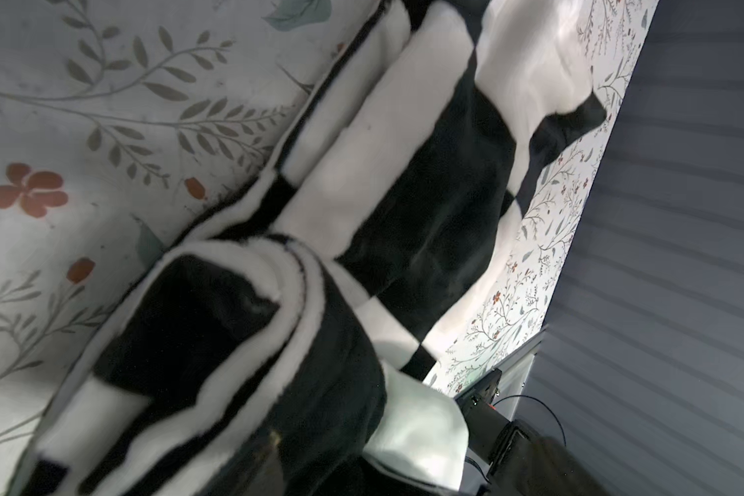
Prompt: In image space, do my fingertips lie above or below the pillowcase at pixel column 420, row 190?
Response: below

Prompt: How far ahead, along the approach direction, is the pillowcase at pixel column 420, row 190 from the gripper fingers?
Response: 0.127 meters

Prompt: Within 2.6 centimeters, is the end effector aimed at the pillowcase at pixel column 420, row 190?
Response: no

